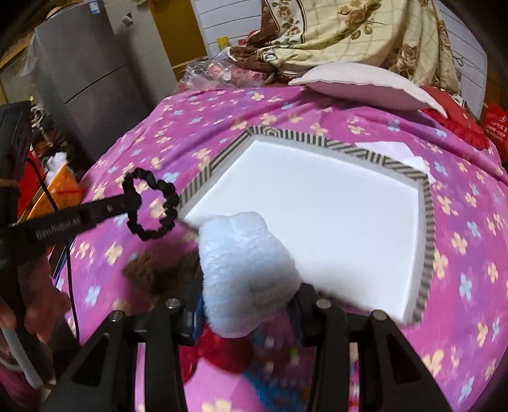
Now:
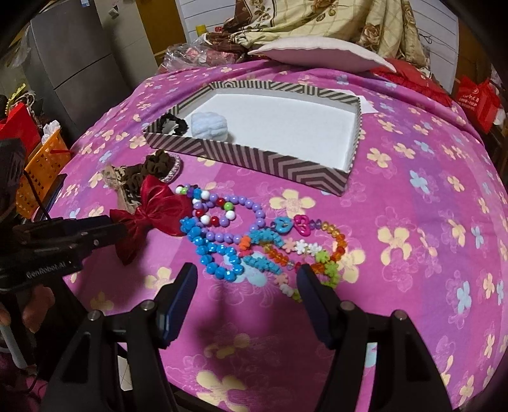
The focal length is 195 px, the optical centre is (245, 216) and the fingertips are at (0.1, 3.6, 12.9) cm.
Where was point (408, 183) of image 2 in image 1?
[457, 292]
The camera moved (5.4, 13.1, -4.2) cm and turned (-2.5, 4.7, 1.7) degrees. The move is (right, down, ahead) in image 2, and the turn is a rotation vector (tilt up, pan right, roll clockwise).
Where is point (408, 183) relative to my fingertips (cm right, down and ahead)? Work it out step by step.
Same point in image 1: (457, 292)
Lens distortion: too large to triangulate
Estimated depth ≈ 18.8 cm
Right of the camera ≈ 21.7 cm
Down from the camera ≈ -4.5 cm
Offset = (right, down, depth) − fingertips = (21.7, -4.5, 18.8) − (0.1, 3.6, 12.9) = (21.6, -8.1, 5.9) cm
Between the fingers? no
